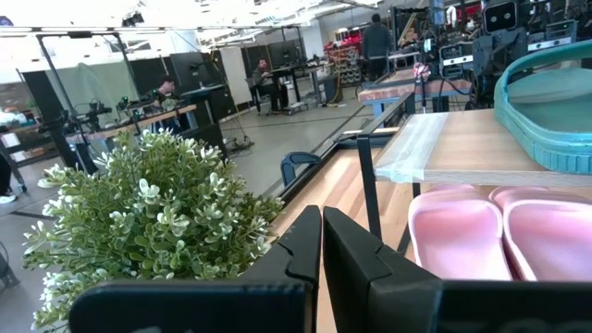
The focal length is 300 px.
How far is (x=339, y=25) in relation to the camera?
508.9cm

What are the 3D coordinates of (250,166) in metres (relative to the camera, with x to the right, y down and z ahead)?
(-0.578, -0.040, 3.621)

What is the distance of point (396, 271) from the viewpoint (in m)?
0.061

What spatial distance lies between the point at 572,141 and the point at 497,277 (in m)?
0.153

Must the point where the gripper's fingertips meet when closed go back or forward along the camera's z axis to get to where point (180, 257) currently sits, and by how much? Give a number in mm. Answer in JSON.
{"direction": "forward", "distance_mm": 99}

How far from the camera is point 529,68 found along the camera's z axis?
313 millimetres

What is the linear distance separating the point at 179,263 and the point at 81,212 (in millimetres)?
77

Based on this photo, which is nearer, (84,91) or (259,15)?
(84,91)

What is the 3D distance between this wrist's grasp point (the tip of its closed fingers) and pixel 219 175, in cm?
13.5

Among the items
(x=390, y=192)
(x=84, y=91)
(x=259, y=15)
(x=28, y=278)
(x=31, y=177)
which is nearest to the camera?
(x=390, y=192)

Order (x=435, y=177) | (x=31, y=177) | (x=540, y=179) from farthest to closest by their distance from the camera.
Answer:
(x=31, y=177) > (x=435, y=177) > (x=540, y=179)

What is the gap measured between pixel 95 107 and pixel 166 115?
2.282 ft

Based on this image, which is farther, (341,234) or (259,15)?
(259,15)

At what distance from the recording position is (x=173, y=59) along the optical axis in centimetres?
390.5

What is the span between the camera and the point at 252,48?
5.074 m

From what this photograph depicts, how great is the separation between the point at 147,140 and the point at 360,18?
5494 millimetres

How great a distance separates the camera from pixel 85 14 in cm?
381.4

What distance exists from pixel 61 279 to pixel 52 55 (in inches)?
156.37

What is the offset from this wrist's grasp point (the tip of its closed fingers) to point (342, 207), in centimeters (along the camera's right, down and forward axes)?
(6.7, 4.7, 40.9)

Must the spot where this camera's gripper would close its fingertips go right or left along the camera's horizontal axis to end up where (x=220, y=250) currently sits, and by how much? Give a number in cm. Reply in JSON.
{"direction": "left", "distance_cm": 6.7}

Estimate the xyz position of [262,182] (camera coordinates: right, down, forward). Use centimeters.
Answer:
(-36.3, 13.4, 303.5)

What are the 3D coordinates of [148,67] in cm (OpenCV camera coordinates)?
(-194.6, -133.0, 386.8)

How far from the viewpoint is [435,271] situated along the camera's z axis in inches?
11.96

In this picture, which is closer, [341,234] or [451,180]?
[341,234]

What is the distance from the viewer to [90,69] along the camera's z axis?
3381 millimetres

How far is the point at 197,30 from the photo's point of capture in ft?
14.986

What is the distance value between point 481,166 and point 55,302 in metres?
0.336
